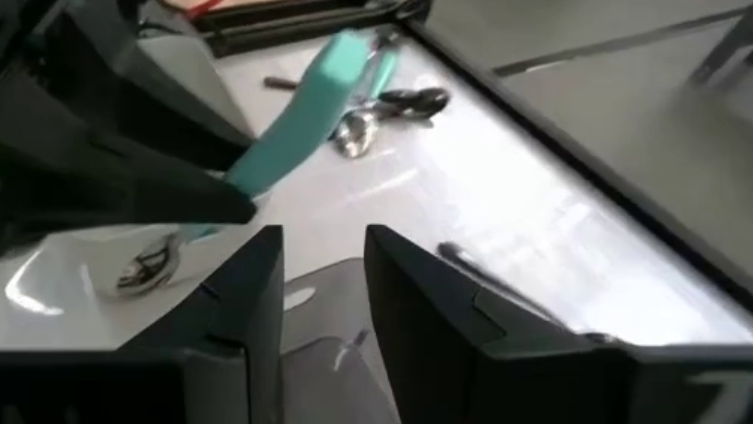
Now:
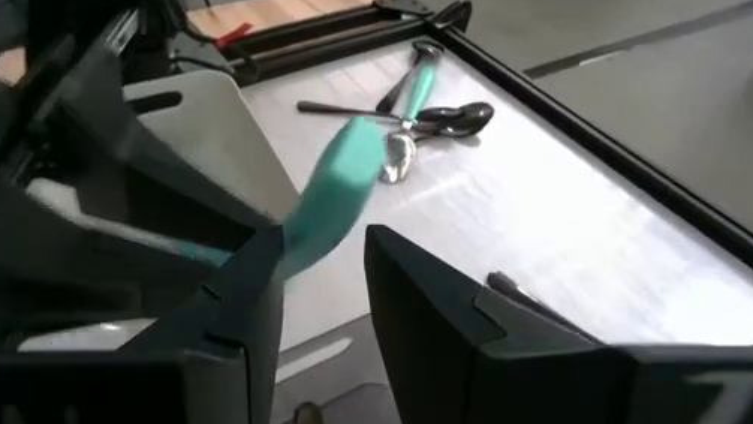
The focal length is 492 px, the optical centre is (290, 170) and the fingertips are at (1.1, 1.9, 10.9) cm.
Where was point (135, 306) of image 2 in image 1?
[127, 210]
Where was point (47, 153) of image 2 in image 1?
[42, 68]
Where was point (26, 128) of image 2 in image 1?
[25, 39]
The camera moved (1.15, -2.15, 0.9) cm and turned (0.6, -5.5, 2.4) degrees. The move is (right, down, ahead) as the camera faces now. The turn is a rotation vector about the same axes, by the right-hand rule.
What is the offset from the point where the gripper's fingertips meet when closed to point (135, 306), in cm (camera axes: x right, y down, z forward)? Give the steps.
Same point in image 1: (127, 210)
Lens distortion: small
Without the rotation = (127, 210) rotated by (-0.6, 5.5, -2.4) degrees = (180, 220)
Shift in y = 220 − 306 = -86 px
Pixels from centre = 220 − 170 = 50 px
Depth = (focal length × move down − pixels from centre × move ahead) / shift = (492 × (-2.15) − 50 × 0.9) / (-86) = (-1057.8 − 45) / (-86) = -1102.8 / (-86) = 12.8 cm
Right of the camera = (x − centre x) × depth / focal length = (135 − 290) × 12.8 / 492 = -4.0 cm
Down from the camera = (y − centre y) × depth / focal length = (306 − 170) × 12.8 / 492 = 3.5 cm
From the fingertips = (right, down, depth) − fingertips = (-4.0, 3.5, 12.8) − (1.1, 1.9, 10.9) = (-5.1, 1.6, 1.9) cm
Would closing now pinch that exact spot? no
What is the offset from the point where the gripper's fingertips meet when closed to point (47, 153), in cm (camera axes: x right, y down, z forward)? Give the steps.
Same point in image 1: (42, 68)
Lens distortion: small
Without the rotation = (42, 68) rotated by (-0.6, 5.5, -2.4) degrees = (95, 87)
Shift in y = 87 − 153 = -66 px
Pixels from centre = 87 − 170 = -83 px
Depth = (focal length × move down − pixels from centre × move ahead) / shift = (492 × (-2.15) − (-83) × 0.9) / (-66) = (-1057.8 − (-74.7)) / (-66) = -983.1 / (-66) = 14.9 cm
Right of the camera = (x − centre x) × depth / focal length = (47 − 290) × 14.9 / 492 = -7.4 cm
Down from the camera = (y − centre y) × depth / focal length = (153 − 170) × 14.9 / 492 = -0.5 cm
From the fingertips = (right, down, depth) − fingertips = (-7.4, -0.5, 14.9) − (1.1, 1.9, 10.9) = (-8.5, -2.4, 4.0) cm
Would closing now pinch that exact spot? no
